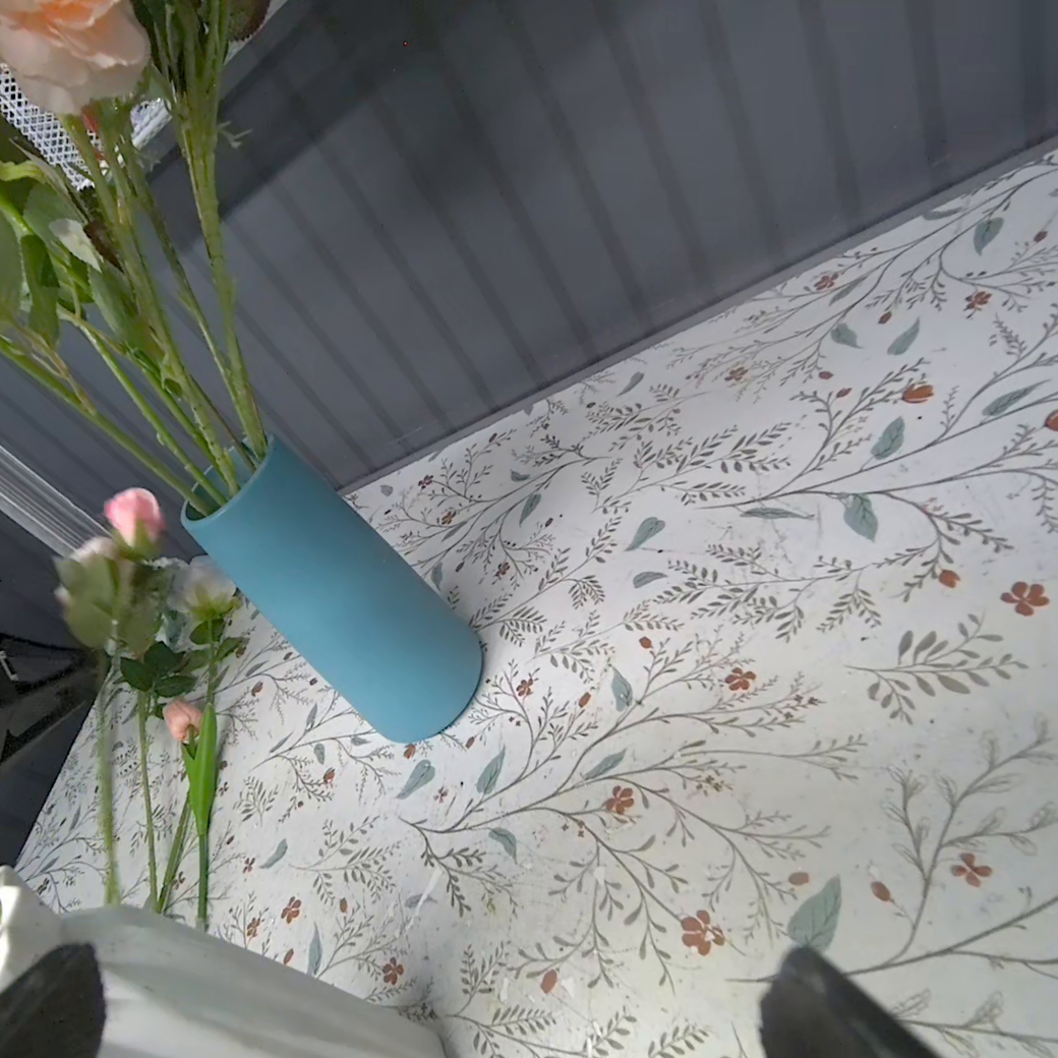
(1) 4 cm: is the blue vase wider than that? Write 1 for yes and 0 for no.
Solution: 1
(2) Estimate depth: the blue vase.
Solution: I'd estimate 43 cm.
